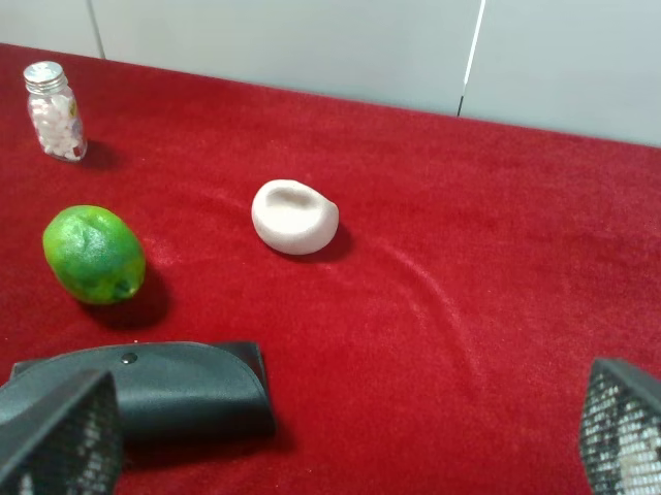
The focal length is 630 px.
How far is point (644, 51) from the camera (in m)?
0.60
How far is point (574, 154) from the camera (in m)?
0.62
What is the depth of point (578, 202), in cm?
57.5
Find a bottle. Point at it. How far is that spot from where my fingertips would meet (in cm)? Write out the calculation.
Where the fingertips would meet: at (345, 405), depth ≈ 12.0 cm
Bottle: at (52, 100), depth ≈ 53.8 cm
Forward = object depth − fingertip depth = 53.8 − 12.0 = 41.8 cm
Right of the fingertips ≈ -24.0 cm
Down from the fingertips ≈ -15.6 cm
Distance = √(forward² + right² + down²) = √(41.8² + (-24.0)² + (-15.6)²) = 50.7 cm
